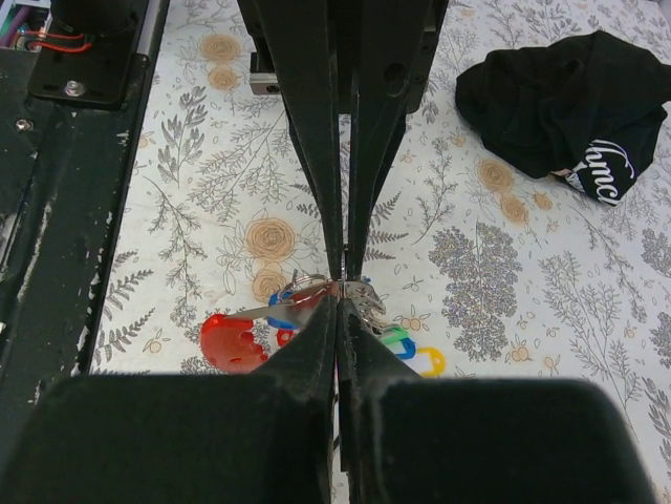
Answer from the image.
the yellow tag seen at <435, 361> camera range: 12.5 inches
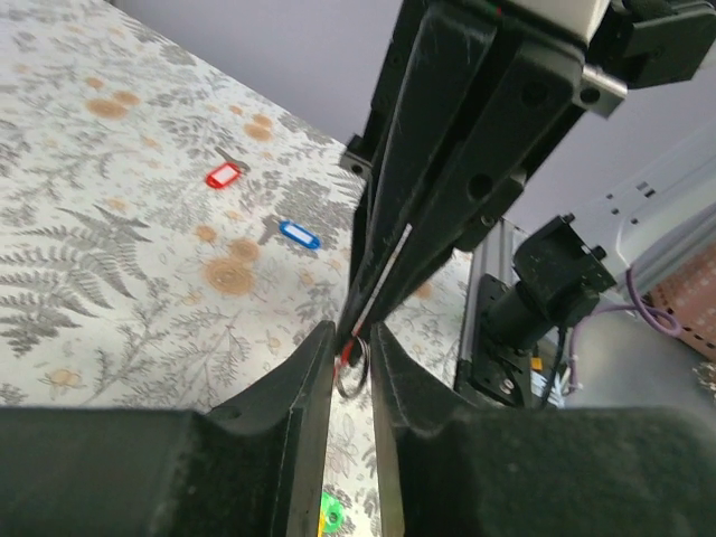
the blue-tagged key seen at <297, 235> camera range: 18.5 inches
